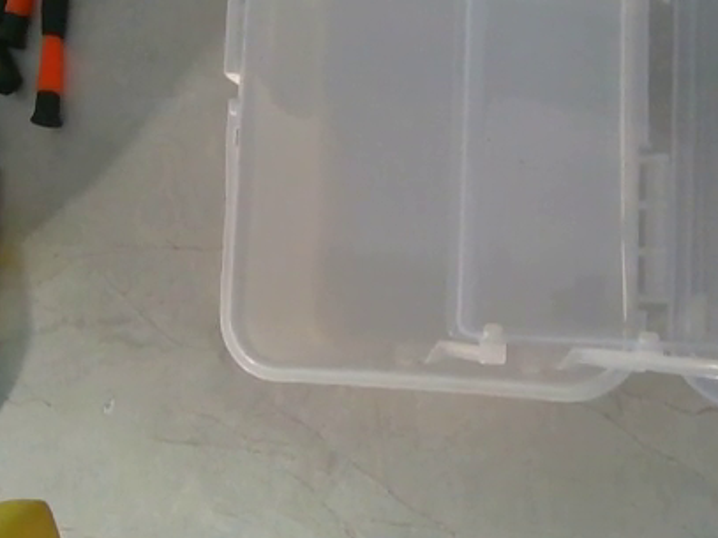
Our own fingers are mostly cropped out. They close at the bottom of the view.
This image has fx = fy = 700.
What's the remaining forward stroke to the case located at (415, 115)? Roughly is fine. 0.25 meters.
